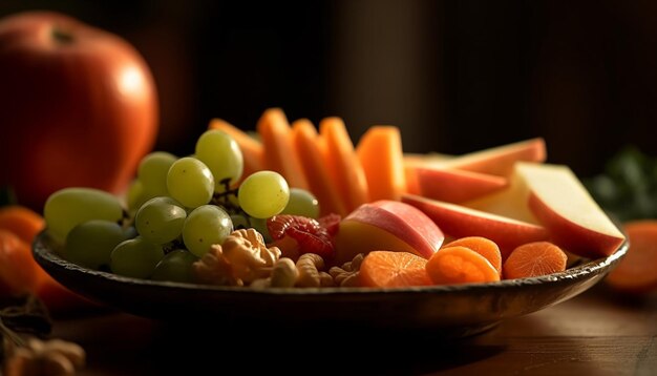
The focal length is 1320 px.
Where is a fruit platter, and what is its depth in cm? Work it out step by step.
Position in the image: (331, 230)
Opposite edges: (41, 234), (624, 238)
Apparent size = √((624 - 41)² + (238 - 234)²) = 583 px
True size ≈ 22.8 cm
Depth = focal length · true size / apparent size = 1320 · 22.8 / 583 = 51.6 cm
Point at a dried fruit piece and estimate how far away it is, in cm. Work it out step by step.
Position in the image: (300, 235)
Opposite edges: (267, 223), (334, 247)
Apparent size = √((334 - 267)² + (247 - 223)²) = 71 px
True size ≈ 2.7 cm
Depth = focal length · true size / apparent size = 1320 · 2.7 / 71 = 50.2 cm
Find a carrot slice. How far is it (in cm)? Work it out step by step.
Position in the image: (316, 167)
Opposite edges: (297, 120), (333, 212)
Apparent size = √((333 - 297)² + (212 - 120)²) = 99 px
True size ≈ 4.5 cm
Depth = focal length · true size / apparent size = 1320 · 4.5 / 99 = 60.0 cm
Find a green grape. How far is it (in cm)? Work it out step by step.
Position in the image: (79, 209)
Opposite edges: (44, 216), (118, 201)
Apparent size = √((118 - 44)² + (216 - 201)²) = 76 px
True size ≈ 3.2 cm
Depth = focal length · true size / apparent size = 1320 · 3.2 / 76 = 55.6 cm
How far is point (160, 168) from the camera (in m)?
0.560
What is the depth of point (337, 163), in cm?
60.2
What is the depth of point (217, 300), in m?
0.452
